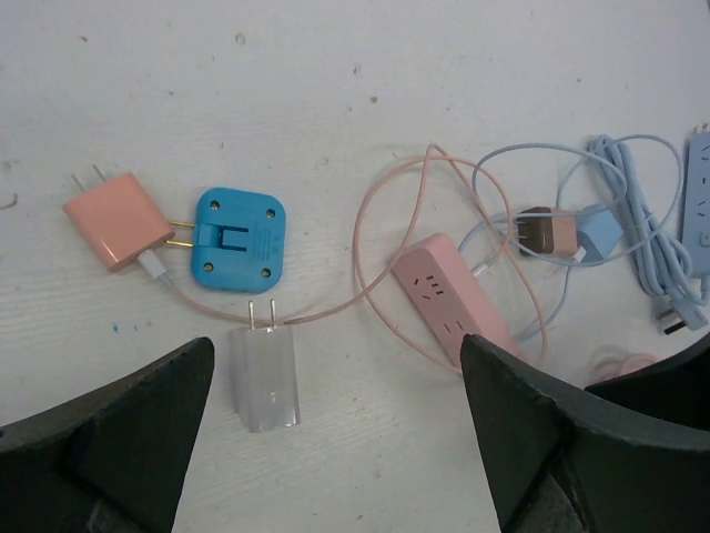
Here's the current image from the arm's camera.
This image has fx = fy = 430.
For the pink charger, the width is 4 centimetres.
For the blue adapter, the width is 6 centimetres.
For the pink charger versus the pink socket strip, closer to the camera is the pink charger.
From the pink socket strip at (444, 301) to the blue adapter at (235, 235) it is 15 centimetres.
